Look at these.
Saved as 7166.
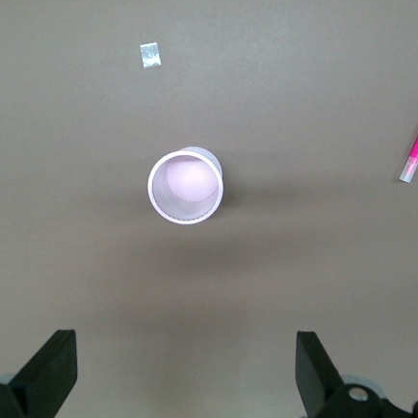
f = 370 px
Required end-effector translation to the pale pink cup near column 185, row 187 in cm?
left: 2.7 cm, up: 4.6 cm, forward: 37.5 cm
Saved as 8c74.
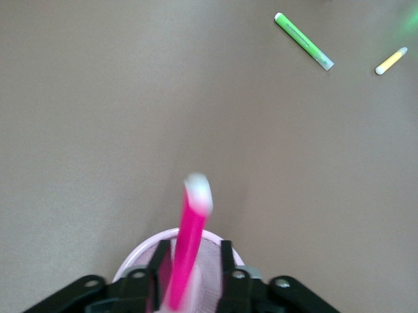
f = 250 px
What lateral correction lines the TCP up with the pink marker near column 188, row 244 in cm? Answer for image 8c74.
left: 0.4 cm
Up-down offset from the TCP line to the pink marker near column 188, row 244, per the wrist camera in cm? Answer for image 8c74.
up: 0.9 cm
